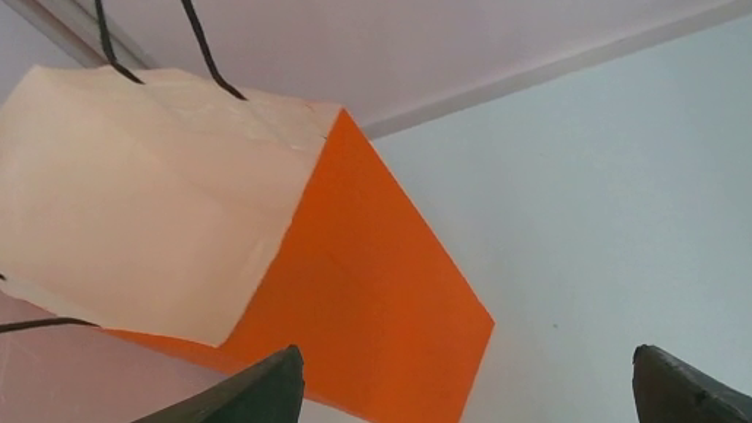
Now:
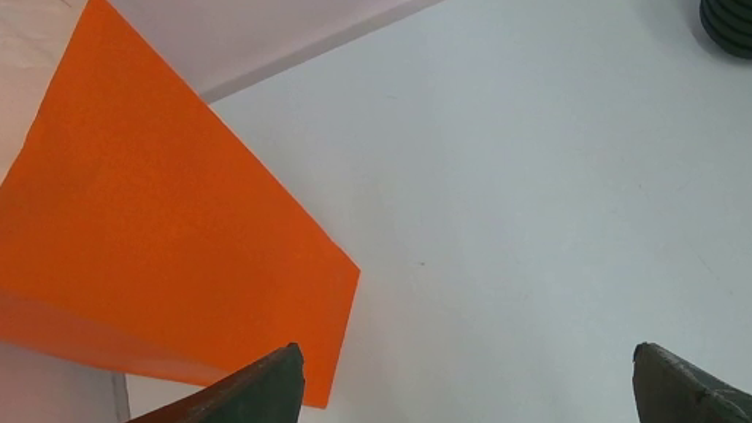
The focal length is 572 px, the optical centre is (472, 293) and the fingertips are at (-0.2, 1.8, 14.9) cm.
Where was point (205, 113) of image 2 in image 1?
[391, 184]
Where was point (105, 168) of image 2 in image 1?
[325, 258]
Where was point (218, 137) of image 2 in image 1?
[396, 204]
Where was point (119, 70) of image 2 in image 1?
[347, 175]
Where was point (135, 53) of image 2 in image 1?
[360, 158]
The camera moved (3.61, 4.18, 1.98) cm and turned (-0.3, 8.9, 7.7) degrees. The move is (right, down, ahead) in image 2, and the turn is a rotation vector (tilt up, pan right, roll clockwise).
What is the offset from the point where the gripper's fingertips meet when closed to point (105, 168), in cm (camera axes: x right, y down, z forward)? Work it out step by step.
Match in image 1: (325, 258)
Lens distortion: small
With the camera's turn undone = (325, 258) rotated by (0.3, -8.9, -7.7) degrees = (222, 280)
Parallax in x = 222 - 105 = 117 px
Pixels from centre = 222 - 472 = -250 px
Depth = (focal length * move right - pixels from centre * move ahead) / parallax = (572 * 3.61 - (-250) * 1.98) / 117 = (2064.92 - (-495)) / 117 = 2559.92 / 117 = 21.9 cm
Right of the camera = (x - centre x) * depth / focal length = (105 - 472) * 21.9 / 572 = -14.1 cm
Down from the camera = (y - centre y) * depth / focal length = (168 - 293) * 21.9 / 572 = -4.8 cm
From the fingertips = (right, down, depth) - fingertips = (-14.1, -4.8, 21.9) - (-0.2, 1.8, 14.9) = (-13.9, -6.6, 7.0) cm
Between the fingers? no
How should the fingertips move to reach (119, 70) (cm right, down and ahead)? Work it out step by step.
Match in image 1: (347, 175)
Lens distortion: small
With the camera's turn undone = (347, 175) rotated by (0.3, -8.9, -7.7) degrees = (234, 191)
Parallax in y = 191 - 70 = 121 px
Pixels from centre = 191 - 293 = -102 px
Depth = (focal length * move down - pixels from centre * move ahead) / parallax = (572 * 4.18 - (-102) * 1.98) / 121 = (2390.96 - (-201.96)) / 121 = 2592.92 / 121 = 21.4 cm
Right of the camera: about -13.4 cm
Down from the camera: about -8.4 cm
From the fingertips = (right, down, depth) - fingertips = (-13.4, -8.4, 21.4) - (-0.2, 1.8, 14.9) = (-13.2, -10.2, 6.5) cm
Between the fingers? no
